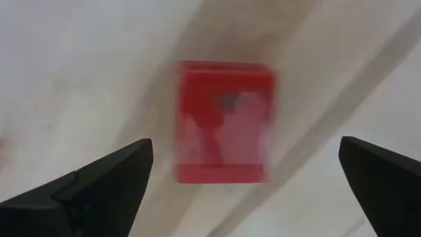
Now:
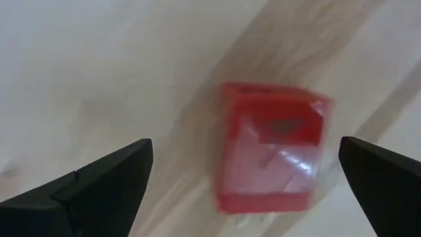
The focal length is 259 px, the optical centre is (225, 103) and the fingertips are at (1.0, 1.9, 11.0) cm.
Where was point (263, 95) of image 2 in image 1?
[213, 71]
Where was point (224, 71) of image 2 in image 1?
[181, 50]
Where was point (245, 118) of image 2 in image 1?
[194, 92]
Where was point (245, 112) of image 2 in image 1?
[194, 86]
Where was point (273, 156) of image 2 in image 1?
[225, 128]
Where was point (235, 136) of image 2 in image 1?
[185, 109]
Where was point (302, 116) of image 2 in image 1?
[251, 90]
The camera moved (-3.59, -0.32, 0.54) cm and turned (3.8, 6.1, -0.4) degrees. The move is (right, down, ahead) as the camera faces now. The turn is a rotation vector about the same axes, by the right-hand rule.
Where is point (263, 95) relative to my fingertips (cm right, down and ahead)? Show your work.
Match in image 1: (213, 71)
Lens distortion: small
Corrected for the turn = (213, 71) rotated by (-3.8, -6.1, 0.4) degrees = (185, 88)
Parallax in x = 185 - 263 = -78 px
Pixels from centre = 185 - 225 = -40 px
Depth = (focal length * move right - pixels from centre * move ahead) / parallax = (259 * (-3.59) - (-40) * 0.54) / (-78) = (-929.81 - (-21.6)) / (-78) = -908.21 / (-78) = 11.6 cm
Right of the camera = (x - centre x) * depth / focal length = (263 - 225) * 11.6 / 259 = 1.7 cm
Down from the camera = (y - centre y) * depth / focal length = (95 - 103) * 11.6 / 259 = -0.4 cm
Offset = (right, down, depth) - fingertips = (1.7, -0.4, 11.6) - (1.0, 1.9, 11.0) = (0.7, -2.3, 0.6) cm
Between the fingers? no
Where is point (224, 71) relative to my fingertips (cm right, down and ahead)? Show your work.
Match in image 1: (181, 50)
Lens distortion: small
Corrected for the turn = (181, 50) rotated by (-3.8, -6.1, 0.4) degrees = (153, 66)
Parallax in x = 153 - 224 = -71 px
Pixels from centre = 153 - 225 = -72 px
Depth = (focal length * move right - pixels from centre * move ahead) / parallax = (259 * (-3.59) - (-72) * 0.54) / (-71) = (-929.81 - (-38.88)) / (-71) = -890.93 / (-71) = 12.5 cm
Right of the camera = (x - centre x) * depth / focal length = (224 - 225) * 12.5 / 259 = 0.0 cm
Down from the camera = (y - centre y) * depth / focal length = (71 - 103) * 12.5 / 259 = -1.5 cm
Offset = (right, down, depth) - fingertips = (0.0, -1.5, 12.5) - (1.0, 1.9, 11.0) = (-1.0, -3.4, 1.5) cm
Between the fingers? no
